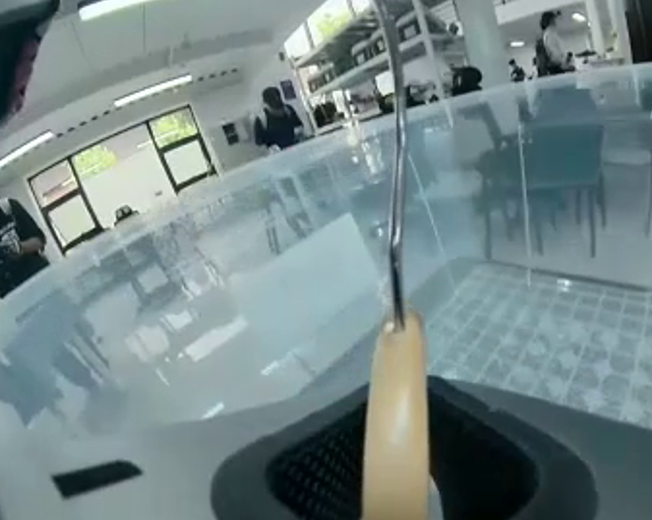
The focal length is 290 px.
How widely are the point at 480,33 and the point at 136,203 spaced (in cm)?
629.6

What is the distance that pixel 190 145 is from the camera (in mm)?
5805

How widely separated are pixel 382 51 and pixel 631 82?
8.308ft

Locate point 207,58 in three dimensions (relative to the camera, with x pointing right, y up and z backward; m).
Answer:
(-1.979, 3.005, -4.014)

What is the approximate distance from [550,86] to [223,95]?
6.432 metres

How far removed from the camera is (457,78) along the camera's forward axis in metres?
1.738

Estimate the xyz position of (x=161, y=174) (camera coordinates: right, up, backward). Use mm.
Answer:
(-3364, 1628, -5709)

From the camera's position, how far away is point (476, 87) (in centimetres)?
177.8

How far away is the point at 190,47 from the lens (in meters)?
3.620

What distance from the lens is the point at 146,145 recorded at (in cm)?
547.5

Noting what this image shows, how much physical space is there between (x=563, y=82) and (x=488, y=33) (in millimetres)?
2268

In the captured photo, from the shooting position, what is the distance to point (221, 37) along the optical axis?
376.3cm

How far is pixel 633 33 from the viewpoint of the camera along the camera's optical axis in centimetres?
160.9

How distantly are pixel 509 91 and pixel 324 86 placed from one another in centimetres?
315.8

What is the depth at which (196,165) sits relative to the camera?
233.87 inches

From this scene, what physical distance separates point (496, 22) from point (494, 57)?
317 millimetres

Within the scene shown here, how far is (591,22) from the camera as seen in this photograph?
338.1 cm

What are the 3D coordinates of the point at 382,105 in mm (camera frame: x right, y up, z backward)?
(402, 1245, -2139)
